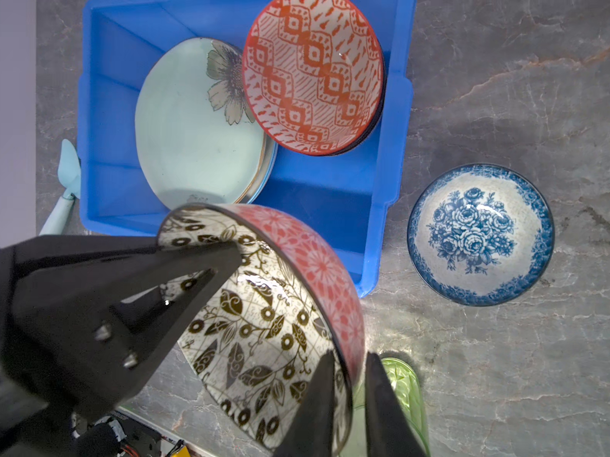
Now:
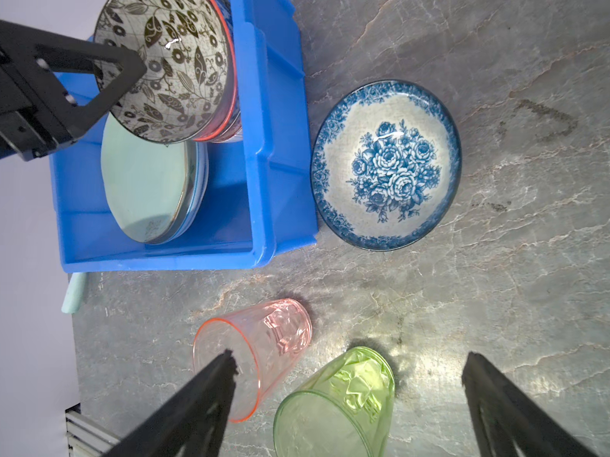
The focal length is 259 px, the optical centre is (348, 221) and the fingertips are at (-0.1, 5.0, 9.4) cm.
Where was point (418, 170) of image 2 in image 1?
[491, 234]
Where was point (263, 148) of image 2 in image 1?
[391, 201]
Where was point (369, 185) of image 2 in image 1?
[443, 233]
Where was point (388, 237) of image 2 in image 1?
[463, 290]
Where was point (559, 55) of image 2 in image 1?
out of view
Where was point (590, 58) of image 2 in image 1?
out of view
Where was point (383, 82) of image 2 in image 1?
[501, 168]
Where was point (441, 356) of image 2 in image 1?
[464, 379]
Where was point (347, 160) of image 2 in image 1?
[432, 208]
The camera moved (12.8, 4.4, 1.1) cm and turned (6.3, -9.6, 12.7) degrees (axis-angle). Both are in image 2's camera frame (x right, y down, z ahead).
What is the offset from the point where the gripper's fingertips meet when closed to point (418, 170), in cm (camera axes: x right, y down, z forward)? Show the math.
In image 1: (491, 234)
Lens distortion: small
Without the rotation = (491, 234) rotated by (-6.3, 9.6, -12.7) degrees = (557, 225)
Shift in x = 557 - 418 = 139 px
Pixels from centre = 557 - 348 = 209 px
Depth = (focal length * move right - pixels from centre * move ahead) / shift = (259 * 12.8 - 209 * 1.1) / 139 = (3315.2 - 229.9) / 139 = 3085.3 / 139 = 22.2 cm
Right of the camera ≈ 5.9 cm
Down from the camera ≈ -4.1 cm
From the fingertips = (right, down, depth) - fingertips = (5.9, -4.1, 22.2) - (-0.1, 5.0, 9.4) = (6.0, -9.1, 12.8) cm
Between the fingers? no
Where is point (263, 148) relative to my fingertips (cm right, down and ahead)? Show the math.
In image 1: (391, 201)
Lens distortion: small
Without the rotation = (391, 201) rotated by (-6.3, 9.6, -12.7) degrees = (434, 215)
Shift in x = 434 - 263 = 171 px
Pixels from centre = 434 - 348 = 86 px
Depth = (focal length * move right - pixels from centre * move ahead) / shift = (259 * 12.8 - 86 * 1.1) / 171 = (3315.2 - 94.6) / 171 = 3220.6 / 171 = 18.8 cm
Right of the camera ≈ -6.3 cm
Down from the camera ≈ -5.0 cm
From the fingertips = (right, down, depth) - fingertips = (-6.3, -5.0, 18.8) - (-0.1, 5.0, 9.4) = (-6.2, -10.0, 9.4) cm
Between the fingers? no
